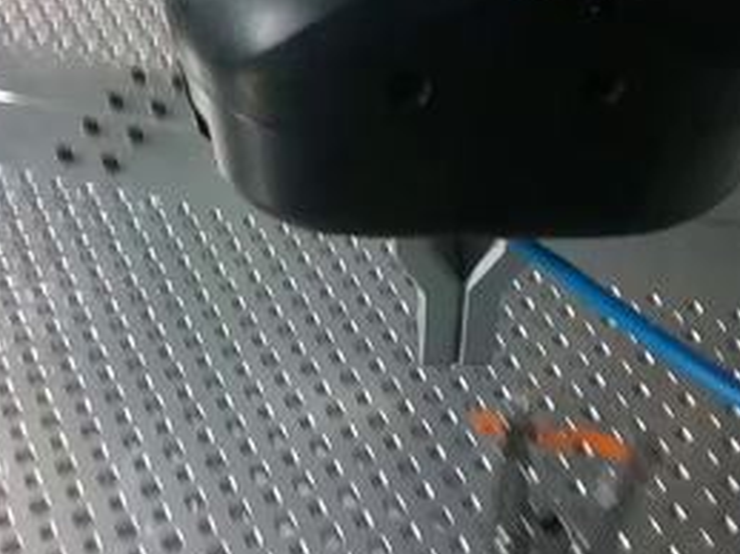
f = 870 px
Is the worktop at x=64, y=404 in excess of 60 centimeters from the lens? No.
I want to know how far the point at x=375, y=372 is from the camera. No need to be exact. 40 centimeters.
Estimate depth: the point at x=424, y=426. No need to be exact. 38 centimeters.
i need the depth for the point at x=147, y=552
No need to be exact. 34 centimeters.
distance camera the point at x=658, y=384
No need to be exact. 40 centimeters.
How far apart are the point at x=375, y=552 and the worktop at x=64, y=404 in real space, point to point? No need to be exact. 16 centimeters.
